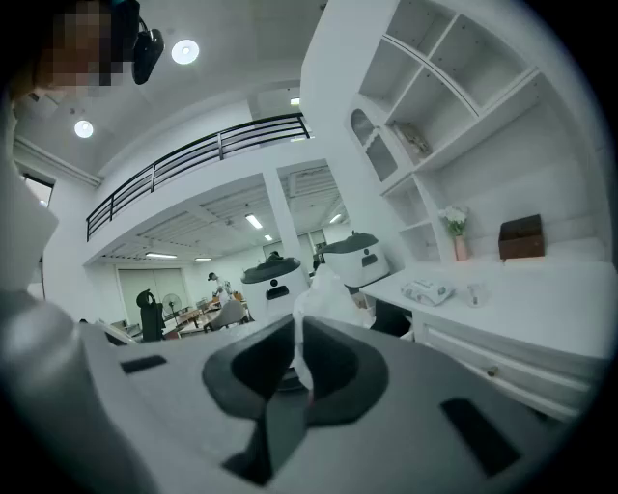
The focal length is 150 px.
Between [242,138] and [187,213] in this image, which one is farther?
[187,213]

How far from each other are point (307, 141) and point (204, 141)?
187.7 cm

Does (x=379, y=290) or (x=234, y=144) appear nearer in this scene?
(x=379, y=290)

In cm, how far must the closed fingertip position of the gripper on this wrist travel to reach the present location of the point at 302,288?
100.6

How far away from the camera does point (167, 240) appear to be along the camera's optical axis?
299.8cm

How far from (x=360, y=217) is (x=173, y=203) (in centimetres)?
262.7

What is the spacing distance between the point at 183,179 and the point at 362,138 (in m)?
2.40

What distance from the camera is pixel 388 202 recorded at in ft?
2.76

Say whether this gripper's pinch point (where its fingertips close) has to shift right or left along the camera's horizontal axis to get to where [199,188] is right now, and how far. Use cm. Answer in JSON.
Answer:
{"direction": "left", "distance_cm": 147.7}

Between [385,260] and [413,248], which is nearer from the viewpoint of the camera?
[413,248]

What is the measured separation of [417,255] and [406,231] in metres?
0.18

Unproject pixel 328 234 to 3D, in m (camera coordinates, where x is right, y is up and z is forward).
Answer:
(0.950, 0.423, 5.344)

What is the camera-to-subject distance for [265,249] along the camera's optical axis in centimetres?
533.4

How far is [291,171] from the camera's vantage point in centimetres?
209.5

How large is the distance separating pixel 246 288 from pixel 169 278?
5827 mm

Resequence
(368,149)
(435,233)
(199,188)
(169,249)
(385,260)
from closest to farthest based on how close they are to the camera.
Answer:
1. (435,233)
2. (368,149)
3. (385,260)
4. (199,188)
5. (169,249)

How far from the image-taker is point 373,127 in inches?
26.82

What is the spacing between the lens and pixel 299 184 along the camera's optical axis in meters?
3.02

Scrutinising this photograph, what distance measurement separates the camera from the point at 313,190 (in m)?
3.50

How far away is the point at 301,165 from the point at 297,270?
168.4 centimetres

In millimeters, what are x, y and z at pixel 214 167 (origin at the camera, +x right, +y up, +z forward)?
(-1296, 1161, 1796)

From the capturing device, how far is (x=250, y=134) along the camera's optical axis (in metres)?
2.12

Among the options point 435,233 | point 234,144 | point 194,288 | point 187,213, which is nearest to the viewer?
point 435,233

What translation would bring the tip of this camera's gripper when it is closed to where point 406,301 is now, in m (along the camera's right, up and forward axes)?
(0.384, -0.150, 0.344)

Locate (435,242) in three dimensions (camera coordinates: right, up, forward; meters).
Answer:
(0.861, 0.024, 0.753)

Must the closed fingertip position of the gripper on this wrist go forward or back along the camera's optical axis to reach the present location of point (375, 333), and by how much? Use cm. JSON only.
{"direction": "back", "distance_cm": 3.7}

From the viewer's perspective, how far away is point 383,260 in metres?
1.20
